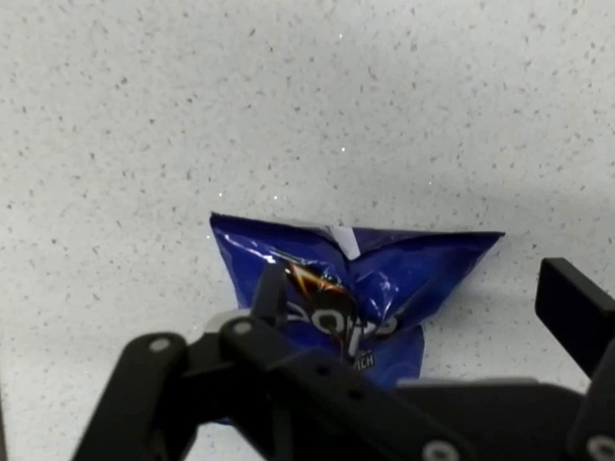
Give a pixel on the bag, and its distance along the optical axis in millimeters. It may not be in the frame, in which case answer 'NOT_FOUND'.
(402, 273), 203 mm
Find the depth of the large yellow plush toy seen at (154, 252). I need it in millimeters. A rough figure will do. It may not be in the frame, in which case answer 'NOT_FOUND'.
NOT_FOUND
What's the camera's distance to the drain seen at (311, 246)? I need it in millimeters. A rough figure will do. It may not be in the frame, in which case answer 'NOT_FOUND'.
NOT_FOUND
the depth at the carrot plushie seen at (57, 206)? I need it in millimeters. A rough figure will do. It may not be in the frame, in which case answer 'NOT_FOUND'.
NOT_FOUND
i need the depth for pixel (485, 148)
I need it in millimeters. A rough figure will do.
227
